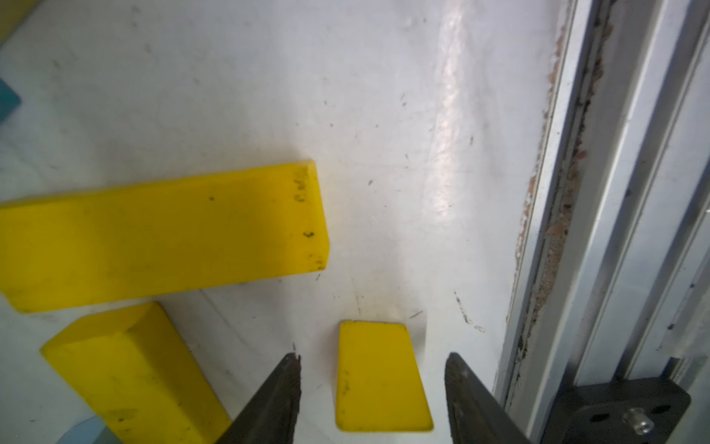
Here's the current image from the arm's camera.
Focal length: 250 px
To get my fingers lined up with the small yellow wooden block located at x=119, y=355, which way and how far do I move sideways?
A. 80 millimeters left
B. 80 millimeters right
A
